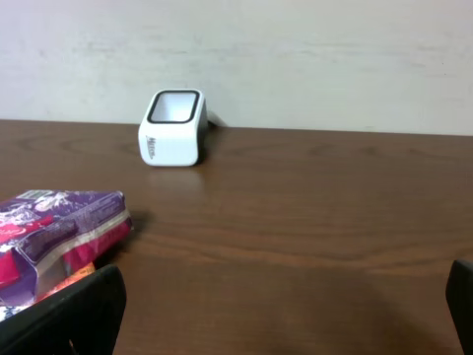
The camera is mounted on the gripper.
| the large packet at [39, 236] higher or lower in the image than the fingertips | higher |
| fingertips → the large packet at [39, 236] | 25 centimeters |
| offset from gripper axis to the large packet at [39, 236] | 19 centimeters to the left and 8 centimeters down |
